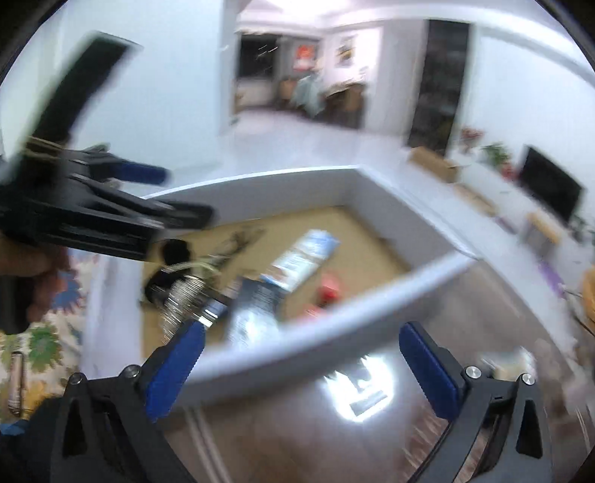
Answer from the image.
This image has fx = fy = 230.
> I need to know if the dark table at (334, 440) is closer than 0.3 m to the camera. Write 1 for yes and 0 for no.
1
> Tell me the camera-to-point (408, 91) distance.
3.20 m
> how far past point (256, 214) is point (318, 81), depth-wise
3.24 m
